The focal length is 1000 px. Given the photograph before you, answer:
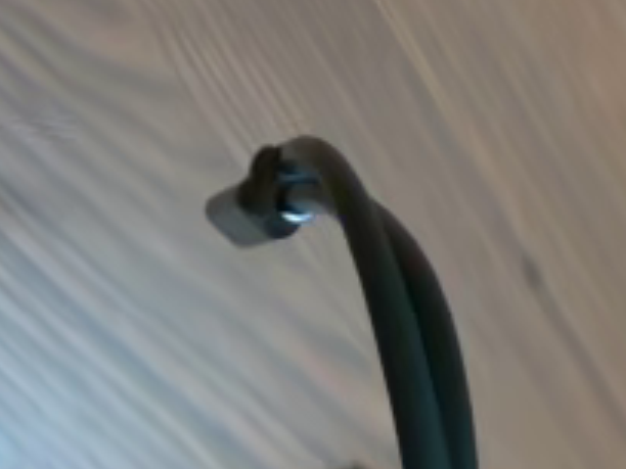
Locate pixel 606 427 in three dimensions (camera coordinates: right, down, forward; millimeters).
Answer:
(129, 85, 421)

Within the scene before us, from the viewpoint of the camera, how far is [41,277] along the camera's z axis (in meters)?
0.299

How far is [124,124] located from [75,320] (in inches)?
2.44

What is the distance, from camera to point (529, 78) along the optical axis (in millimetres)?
423

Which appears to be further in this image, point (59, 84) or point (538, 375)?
point (538, 375)

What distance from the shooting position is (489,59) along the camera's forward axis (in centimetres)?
41.2

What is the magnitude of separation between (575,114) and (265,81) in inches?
6.23

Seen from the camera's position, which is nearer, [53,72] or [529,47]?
[53,72]

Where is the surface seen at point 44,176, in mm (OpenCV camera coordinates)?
(-76, -17, 305)

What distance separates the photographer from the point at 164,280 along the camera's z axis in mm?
320

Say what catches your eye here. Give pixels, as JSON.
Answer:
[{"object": "cable", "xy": [418, 387]}]

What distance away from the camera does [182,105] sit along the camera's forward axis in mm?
332

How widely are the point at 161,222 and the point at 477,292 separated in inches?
5.24

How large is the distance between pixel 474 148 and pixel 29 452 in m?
0.204

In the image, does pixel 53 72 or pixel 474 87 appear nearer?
pixel 53 72

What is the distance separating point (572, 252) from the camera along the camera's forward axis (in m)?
0.423

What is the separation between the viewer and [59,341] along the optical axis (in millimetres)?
299

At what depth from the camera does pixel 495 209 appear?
0.402m
